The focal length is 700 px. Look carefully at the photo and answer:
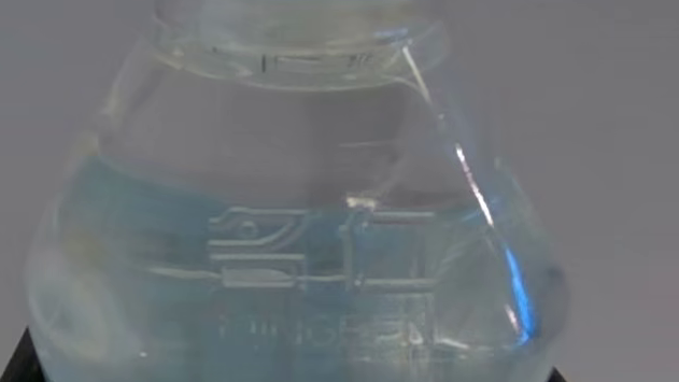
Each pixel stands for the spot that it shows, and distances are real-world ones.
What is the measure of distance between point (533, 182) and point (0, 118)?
201mm

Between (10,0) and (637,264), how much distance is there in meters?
0.268

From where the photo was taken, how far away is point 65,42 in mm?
232

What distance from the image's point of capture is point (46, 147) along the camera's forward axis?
24.5cm

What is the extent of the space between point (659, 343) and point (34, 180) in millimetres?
284

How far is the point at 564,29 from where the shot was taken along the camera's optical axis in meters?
0.263

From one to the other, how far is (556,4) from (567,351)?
0.159 meters

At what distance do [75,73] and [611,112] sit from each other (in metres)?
0.195

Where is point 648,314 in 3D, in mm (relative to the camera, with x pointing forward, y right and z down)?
(332, 134, 56)

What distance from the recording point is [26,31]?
0.746ft

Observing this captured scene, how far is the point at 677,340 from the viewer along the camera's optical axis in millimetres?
341

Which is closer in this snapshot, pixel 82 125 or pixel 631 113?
pixel 82 125

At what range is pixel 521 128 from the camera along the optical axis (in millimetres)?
276

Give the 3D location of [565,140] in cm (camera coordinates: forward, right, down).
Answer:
(28.3, 8.2, -1.8)

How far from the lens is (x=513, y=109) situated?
27.3cm

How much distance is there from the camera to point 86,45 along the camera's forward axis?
233 millimetres

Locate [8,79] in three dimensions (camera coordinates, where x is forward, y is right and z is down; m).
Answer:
(0.233, -0.116, -0.040)

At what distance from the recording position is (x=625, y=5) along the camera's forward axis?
0.263 m

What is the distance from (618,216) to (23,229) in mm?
239
